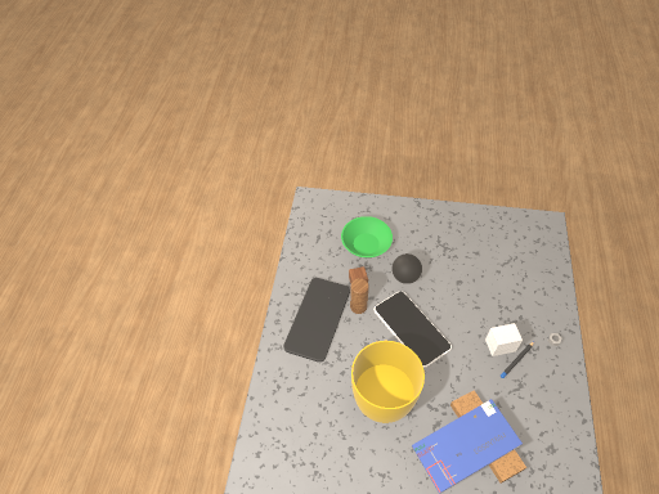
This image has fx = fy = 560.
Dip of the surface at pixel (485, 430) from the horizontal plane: 10 deg
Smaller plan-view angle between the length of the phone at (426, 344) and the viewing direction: 33 deg
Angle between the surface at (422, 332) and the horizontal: 0 deg
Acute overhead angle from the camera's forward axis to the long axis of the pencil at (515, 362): 47 deg
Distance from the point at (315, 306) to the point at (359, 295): 99mm
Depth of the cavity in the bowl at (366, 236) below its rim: 24mm
